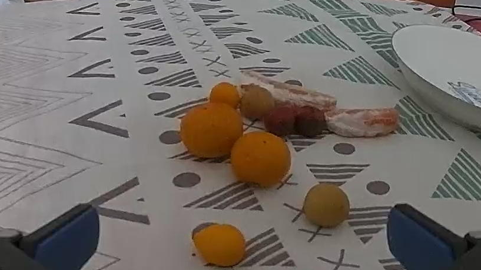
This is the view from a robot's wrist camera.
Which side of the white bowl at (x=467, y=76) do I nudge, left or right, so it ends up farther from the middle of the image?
left
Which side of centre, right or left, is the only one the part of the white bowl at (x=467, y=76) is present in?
right
